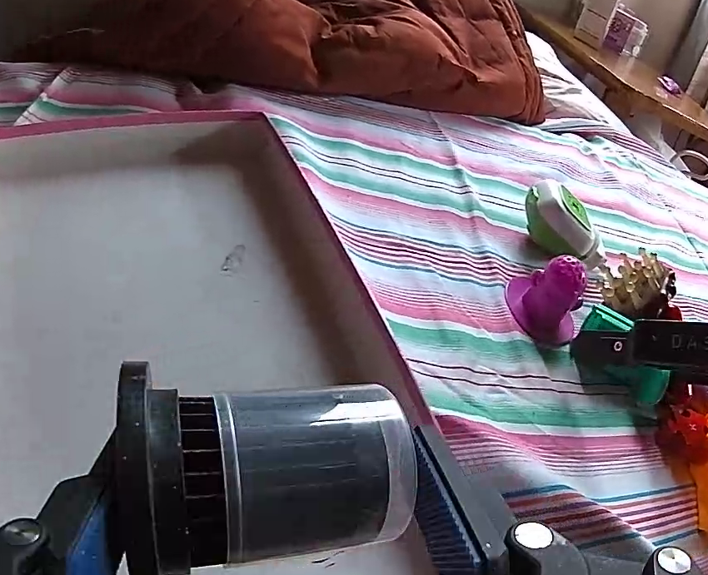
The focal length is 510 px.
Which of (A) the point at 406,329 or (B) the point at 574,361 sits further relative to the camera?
(B) the point at 574,361

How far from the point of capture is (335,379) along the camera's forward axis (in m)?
0.227

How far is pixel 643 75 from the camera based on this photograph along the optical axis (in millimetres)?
1081

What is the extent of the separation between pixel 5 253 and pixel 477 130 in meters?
0.429

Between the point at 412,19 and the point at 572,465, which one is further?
the point at 412,19

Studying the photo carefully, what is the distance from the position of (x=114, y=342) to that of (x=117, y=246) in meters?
0.063

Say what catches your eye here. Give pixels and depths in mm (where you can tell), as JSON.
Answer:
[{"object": "brown quilt", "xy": [363, 23], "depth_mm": 456}, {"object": "clear cap", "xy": [313, 473]}]

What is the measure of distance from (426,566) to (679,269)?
421 millimetres

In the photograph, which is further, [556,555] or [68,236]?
[68,236]

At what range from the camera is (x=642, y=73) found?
1.097 m

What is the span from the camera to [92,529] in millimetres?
70

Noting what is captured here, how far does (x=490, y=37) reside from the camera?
1.724ft

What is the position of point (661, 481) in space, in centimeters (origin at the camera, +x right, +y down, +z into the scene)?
(18.8, 11.1, 24.9)

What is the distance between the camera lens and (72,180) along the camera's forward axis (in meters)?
0.272

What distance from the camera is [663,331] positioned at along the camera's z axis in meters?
0.203

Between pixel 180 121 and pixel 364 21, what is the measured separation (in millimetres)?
254

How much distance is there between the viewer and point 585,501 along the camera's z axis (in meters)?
0.209

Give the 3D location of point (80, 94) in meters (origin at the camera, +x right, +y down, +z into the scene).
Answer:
(-0.213, -0.158, 0.345)
